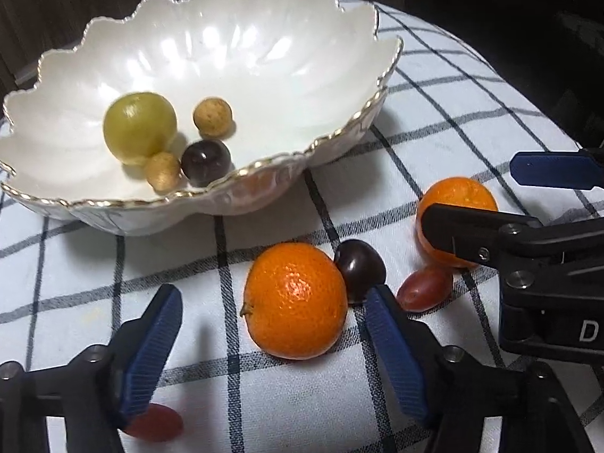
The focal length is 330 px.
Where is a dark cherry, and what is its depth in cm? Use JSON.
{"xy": [207, 161], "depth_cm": 17.2}
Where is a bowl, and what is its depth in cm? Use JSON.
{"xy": [301, 69], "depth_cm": 24.6}
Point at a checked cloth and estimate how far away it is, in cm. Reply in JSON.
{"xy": [283, 446], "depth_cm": 10.4}
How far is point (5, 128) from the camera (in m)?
0.274
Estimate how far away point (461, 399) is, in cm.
5.3
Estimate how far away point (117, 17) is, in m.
0.553
